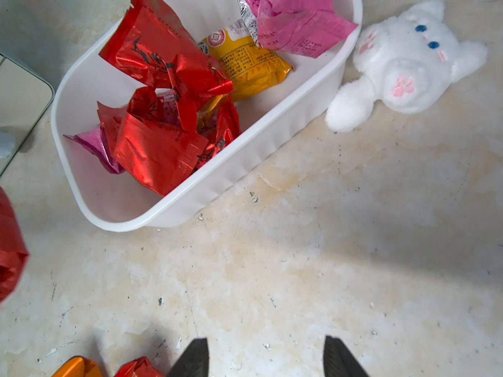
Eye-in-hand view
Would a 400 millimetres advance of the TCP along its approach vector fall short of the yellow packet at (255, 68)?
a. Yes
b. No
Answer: b. No
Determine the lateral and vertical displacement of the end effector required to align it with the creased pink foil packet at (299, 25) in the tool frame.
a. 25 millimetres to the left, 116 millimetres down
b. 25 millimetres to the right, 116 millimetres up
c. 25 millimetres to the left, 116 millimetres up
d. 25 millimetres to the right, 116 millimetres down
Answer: b. 25 millimetres to the right, 116 millimetres up
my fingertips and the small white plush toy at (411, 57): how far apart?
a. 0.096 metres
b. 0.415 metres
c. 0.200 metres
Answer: c. 0.200 metres
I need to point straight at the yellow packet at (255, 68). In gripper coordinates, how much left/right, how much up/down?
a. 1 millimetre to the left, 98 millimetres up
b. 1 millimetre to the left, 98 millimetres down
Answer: a. 1 millimetre to the left, 98 millimetres up
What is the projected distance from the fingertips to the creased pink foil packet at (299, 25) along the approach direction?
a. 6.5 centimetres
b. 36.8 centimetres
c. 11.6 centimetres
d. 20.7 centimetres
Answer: c. 11.6 centimetres
